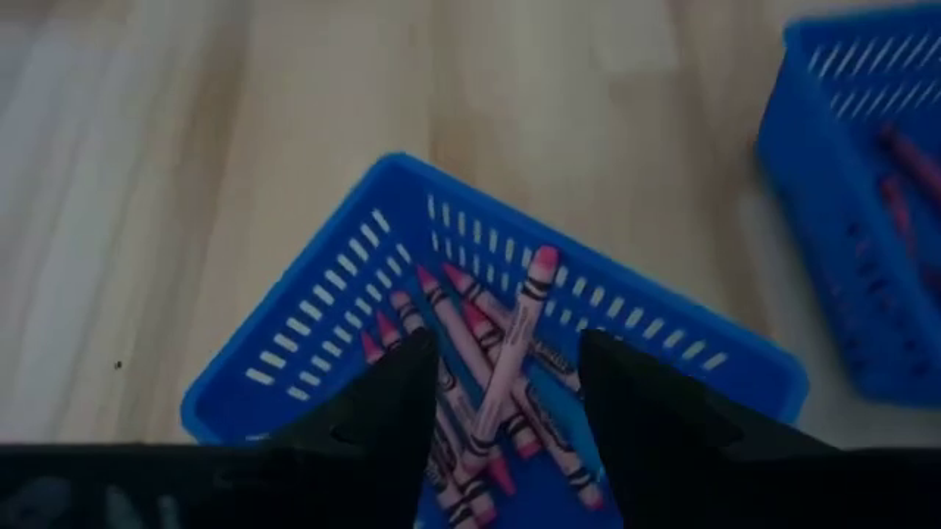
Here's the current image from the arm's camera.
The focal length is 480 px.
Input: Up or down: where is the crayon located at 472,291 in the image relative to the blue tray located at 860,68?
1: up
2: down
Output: 2
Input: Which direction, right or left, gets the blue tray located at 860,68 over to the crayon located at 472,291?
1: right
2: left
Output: 2
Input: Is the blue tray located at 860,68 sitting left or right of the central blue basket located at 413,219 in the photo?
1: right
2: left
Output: 1
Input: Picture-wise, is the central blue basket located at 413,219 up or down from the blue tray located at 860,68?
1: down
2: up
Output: 1
